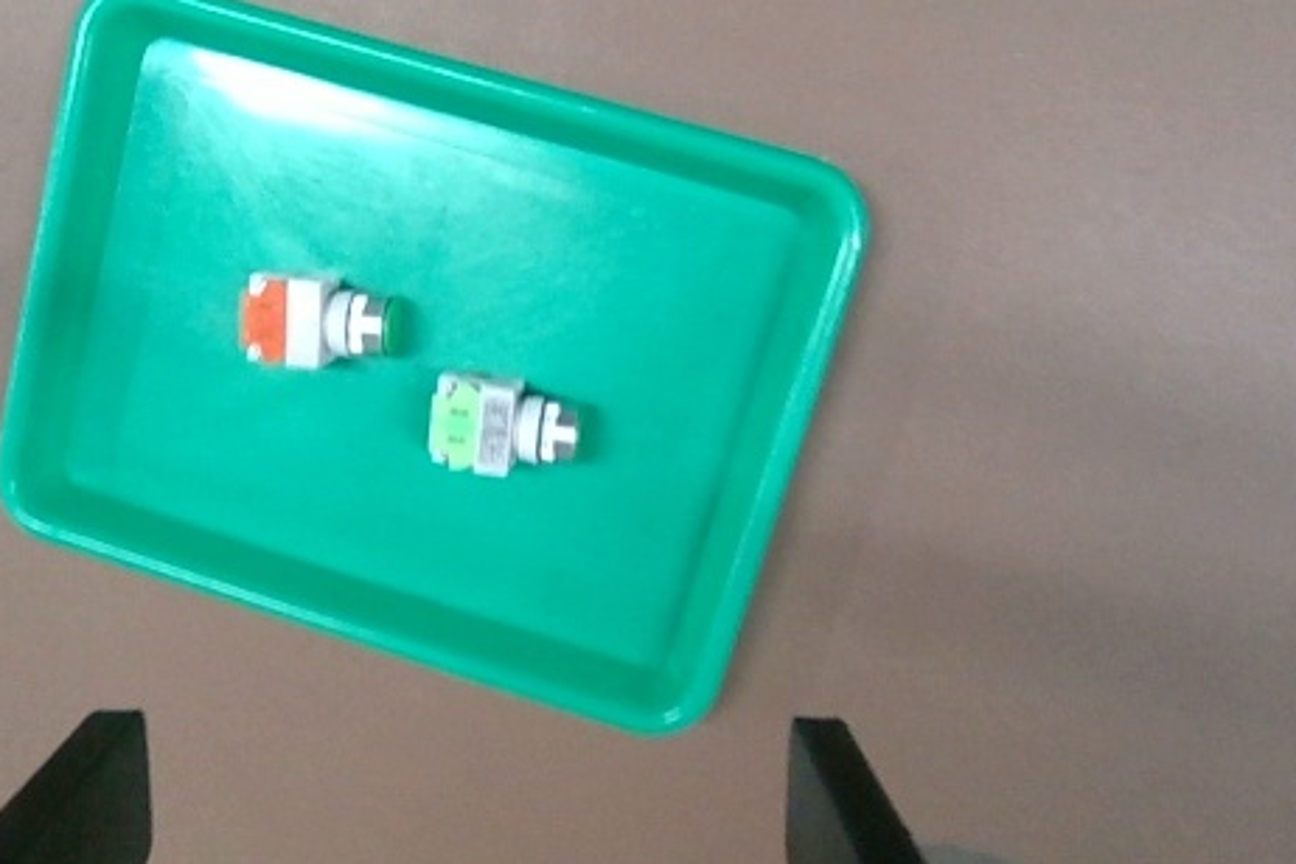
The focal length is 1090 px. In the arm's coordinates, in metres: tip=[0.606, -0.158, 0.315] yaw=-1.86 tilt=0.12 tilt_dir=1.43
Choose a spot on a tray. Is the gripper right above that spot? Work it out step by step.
Tray: pixel (194, 444)
Going straight down, the gripper lands at: (599, 436)
Offset right in the image ~ -0.187 m
Offset up in the image ~ -0.005 m
Image right, in the arm's axes = (cos(yaw), sin(yaw)) = (cos(-1.86), sin(-1.86)) = (-0.285, -0.958)
Image up, in the arm's axes = (-sin(yaw), cos(yaw)) = (0.958, -0.285)
Move = offset right * image right + offset up * image up = -0.187 * (-0.285, -0.958) + (-0.005) * (0.958, -0.285) = (0.049, 0.181) m
New position = tip + move = (0.606, -0.158) + (0.049, 0.181) = (0.655, 0.023) m
Distance to move = sqrt(0.049**2 + 0.181**2) = 0.188 m
Lined up (within 0.02 m)? 0.188 >= 0.02, so no
